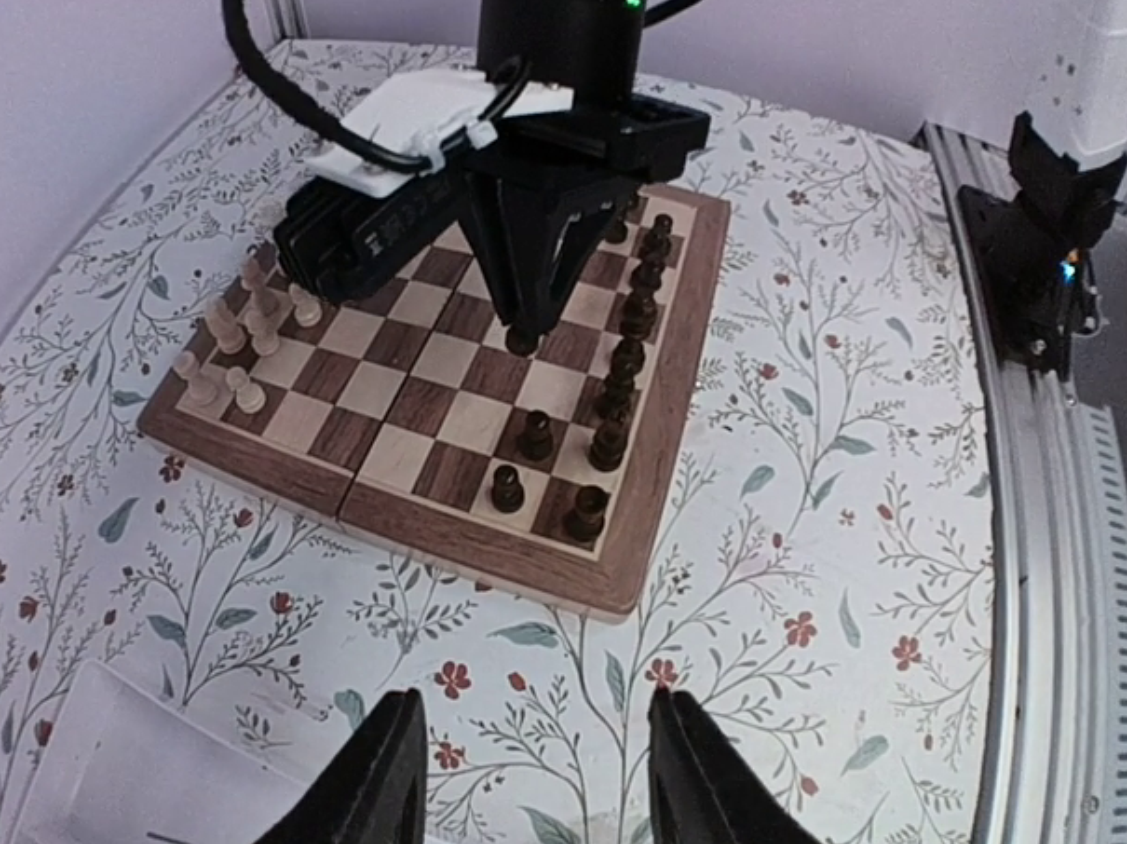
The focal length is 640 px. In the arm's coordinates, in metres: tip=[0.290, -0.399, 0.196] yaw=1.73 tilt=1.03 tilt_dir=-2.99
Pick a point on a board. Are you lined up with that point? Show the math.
Board: pixel (399, 401)
Spot straight below the gripper: (534, 751)
Gap right in the picture ≈ -0.069 m
Gap up in the picture ≈ 0.166 m
Picture right, in the arm's axes = (cos(yaw), sin(yaw)) = (cos(1.73), sin(1.73)) = (-0.159, 0.987)
Picture up, in the arm's axes = (-sin(yaw), cos(yaw)) = (-0.987, -0.159)
Move = gap right × picture right + gap up × picture up = -0.069 × (-0.159, 0.987) + 0.166 × (-0.987, -0.159) = (-0.153, -0.094) m
Goal = tip + move = (0.290, -0.399) + (-0.153, -0.094) = (0.137, -0.493) m
Length of the move = √((-0.153)² + (-0.094)²) = 0.180 m
Lined up (within 0.02 m)? 0.180 ≥ 0.02, so no
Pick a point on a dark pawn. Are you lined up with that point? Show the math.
Dark pawn: pixel (507, 481)
Spot straight below the gripper: (534, 751)
Gap right in the picture ≈ -0.011 m
Gap up in the picture ≈ 0.113 m
Picture right, in the arm's axes = (cos(yaw), sin(yaw)) = (cos(1.73), sin(1.73)) = (-0.159, 0.987)
Picture up, in the arm's axes = (-sin(yaw), cos(yaw)) = (-0.987, -0.159)
Move = gap right × picture right + gap up × picture up = -0.011 × (-0.159, 0.987) + 0.113 × (-0.987, -0.159) = (-0.110, -0.029) m
Goal = tip + move = (0.290, -0.399) + (-0.110, -0.029) = (0.180, -0.428) m
Length of the move = √((-0.110)² + (-0.029)²) = 0.114 m
Lined up (within 0.02 m)? 0.114 ≥ 0.02, so no
